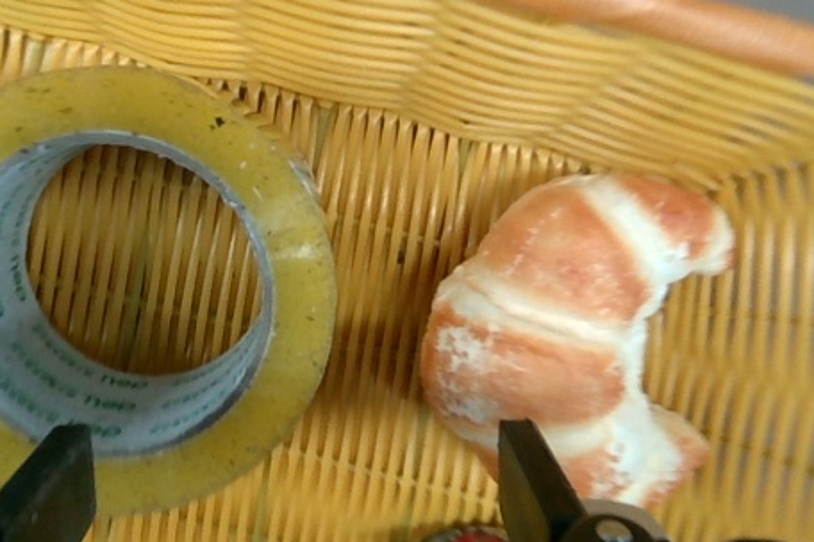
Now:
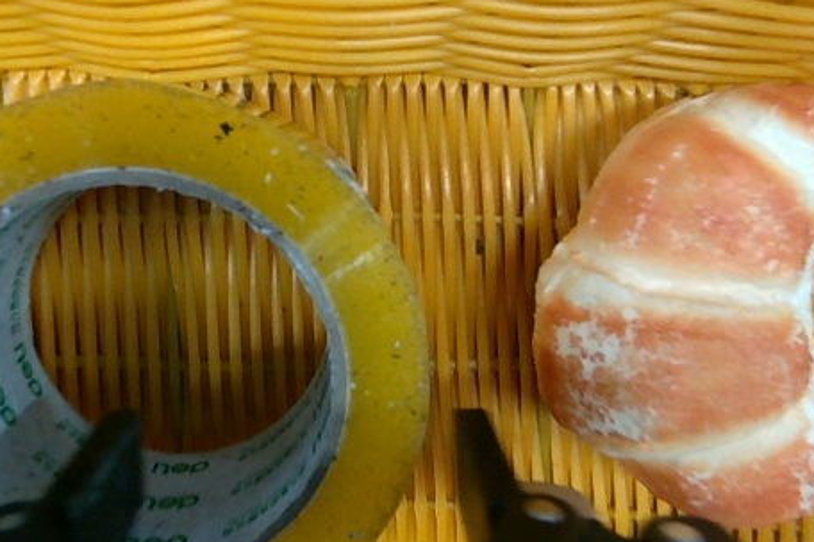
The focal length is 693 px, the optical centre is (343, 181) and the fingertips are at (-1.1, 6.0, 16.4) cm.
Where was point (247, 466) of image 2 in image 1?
[178, 390]
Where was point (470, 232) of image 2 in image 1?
[395, 244]
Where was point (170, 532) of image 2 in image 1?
[109, 424]
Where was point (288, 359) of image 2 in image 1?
[228, 316]
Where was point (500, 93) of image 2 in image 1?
[442, 138]
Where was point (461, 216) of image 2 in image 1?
[391, 229]
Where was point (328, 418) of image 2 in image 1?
[250, 357]
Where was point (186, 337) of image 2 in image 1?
[149, 282]
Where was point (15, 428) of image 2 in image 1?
[1, 320]
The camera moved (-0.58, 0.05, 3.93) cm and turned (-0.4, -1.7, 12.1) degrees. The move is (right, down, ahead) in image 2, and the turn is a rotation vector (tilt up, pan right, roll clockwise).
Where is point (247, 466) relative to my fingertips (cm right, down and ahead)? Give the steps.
Same point in image 1: (178, 390)
Lens distortion: small
Corrected for the turn = (178, 390) rotated by (0.4, 1.7, -12.1) degrees = (246, 411)
Parallax in y = 411 - 466 = -55 px
Pixels from centre = 411 - 181 = 230 px
Depth = (focal length × move down - pixels from centre × move ahead) / parallax = (693 × 0.05 - 230 × 3.93) / (-55) = (34.65 - 903.9) / (-55) = -869.25 / (-55) = 15.8 cm
Right of the camera = (x - centre x) × depth / focal length = (247 - 343) × 15.8 / 693 = -2.2 cm
Down from the camera = (y - centre y) × depth / focal length = (466 - 181) × 15.8 / 693 = 6.5 cm
Offset = (right, down, depth) - fingertips = (-2.2, 6.5, 15.8) - (-1.1, 6.0, 16.4) = (-1.1, 0.5, -0.6) cm
Is that point where the fingertips would close? yes
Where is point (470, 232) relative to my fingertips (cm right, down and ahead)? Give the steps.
Same point in image 1: (395, 244)
Lens distortion: small
Corrected for the turn = (395, 244) rotated by (0.4, 1.7, -12.1) degrees = (427, 225)
Parallax in x = 427 - 470 = -43 px
Pixels from centre = 427 - 343 = 84 px
Depth = (focal length × move right - pixels from centre × move ahead) / parallax = (693 × (-0.58) - 84 × 3.93) / (-43) = (-401.94 - 330.12) / (-43) = -732.06 / (-43) = 17.0 cm
Right of the camera = (x - centre x) × depth / focal length = (470 - 343) × 17.0 / 693 = 3.1 cm
Down from the camera = (y - centre y) × depth / focal length = (232 - 181) × 17.0 / 693 = 1.3 cm
Offset = (right, down, depth) - fingertips = (3.1, 1.3, 17.0) - (-1.1, 6.0, 16.4) = (4.2, -4.7, 0.6) cm
Is that point where the fingertips would close? no
